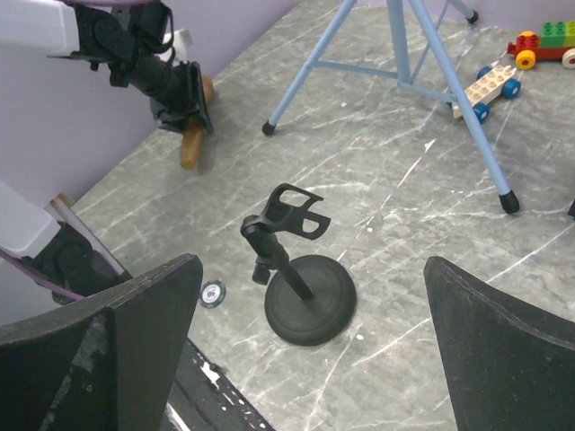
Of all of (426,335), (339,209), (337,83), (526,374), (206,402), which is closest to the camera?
(526,374)

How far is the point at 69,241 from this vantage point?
0.506 metres

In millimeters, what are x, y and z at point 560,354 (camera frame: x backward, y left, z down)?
(-59, -44, 23)

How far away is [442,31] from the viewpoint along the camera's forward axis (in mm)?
682

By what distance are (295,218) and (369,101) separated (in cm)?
38.2

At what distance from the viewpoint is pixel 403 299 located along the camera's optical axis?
447 millimetres

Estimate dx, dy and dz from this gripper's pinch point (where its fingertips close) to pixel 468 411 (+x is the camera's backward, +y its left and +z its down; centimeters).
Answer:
(5.0, -3.9, 3.4)

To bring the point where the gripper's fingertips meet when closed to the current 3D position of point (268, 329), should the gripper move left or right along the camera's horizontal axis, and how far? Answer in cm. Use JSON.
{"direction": "left", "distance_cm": 3.2}

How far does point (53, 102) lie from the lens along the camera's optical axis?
0.708 metres

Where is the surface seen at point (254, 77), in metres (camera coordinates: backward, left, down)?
(-0.797, 0.064, -0.279)

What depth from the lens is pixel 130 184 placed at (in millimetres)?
739

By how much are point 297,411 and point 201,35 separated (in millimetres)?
745

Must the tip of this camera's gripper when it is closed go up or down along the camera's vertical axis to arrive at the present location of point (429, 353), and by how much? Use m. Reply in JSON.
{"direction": "down", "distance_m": 0.130}

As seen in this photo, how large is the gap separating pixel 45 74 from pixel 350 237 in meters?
0.576

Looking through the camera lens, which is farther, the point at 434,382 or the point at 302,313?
the point at 302,313

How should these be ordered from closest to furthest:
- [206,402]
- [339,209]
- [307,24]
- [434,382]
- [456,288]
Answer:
[456,288]
[434,382]
[206,402]
[339,209]
[307,24]

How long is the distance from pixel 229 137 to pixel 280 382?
0.440 m

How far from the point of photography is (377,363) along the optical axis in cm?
41.9

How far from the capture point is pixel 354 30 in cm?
77.4

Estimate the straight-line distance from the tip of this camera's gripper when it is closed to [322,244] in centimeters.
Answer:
38.0

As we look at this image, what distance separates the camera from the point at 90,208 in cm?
74.2

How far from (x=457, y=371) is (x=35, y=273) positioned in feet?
1.704

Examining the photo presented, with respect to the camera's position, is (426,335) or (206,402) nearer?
(426,335)

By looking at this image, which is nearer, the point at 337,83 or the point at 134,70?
the point at 134,70

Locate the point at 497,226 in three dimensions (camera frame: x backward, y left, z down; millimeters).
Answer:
(-453, -256, 14)

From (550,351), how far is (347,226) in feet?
1.537

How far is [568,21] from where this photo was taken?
52.8 centimetres
